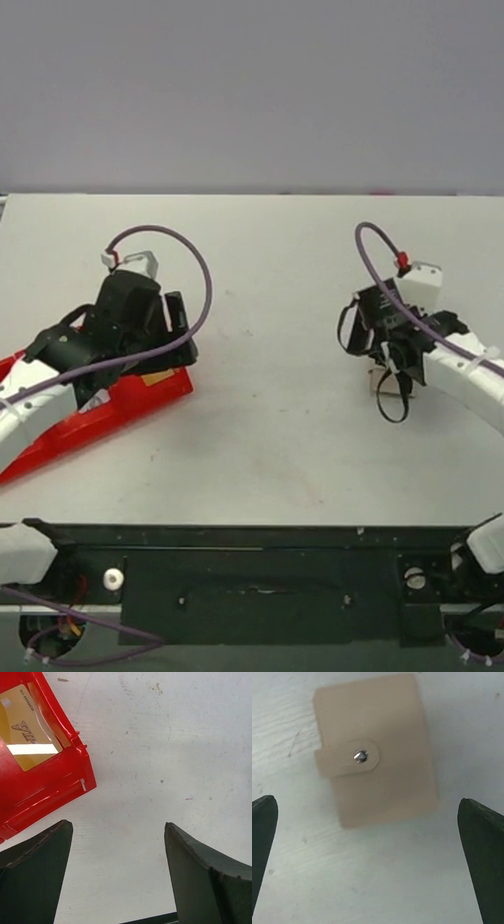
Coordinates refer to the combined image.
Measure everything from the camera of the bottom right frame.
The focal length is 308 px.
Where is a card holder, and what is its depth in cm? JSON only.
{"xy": [375, 749], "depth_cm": 24.0}
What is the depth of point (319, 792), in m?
0.242
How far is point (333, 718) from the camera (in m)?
0.236
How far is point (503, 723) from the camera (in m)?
0.244
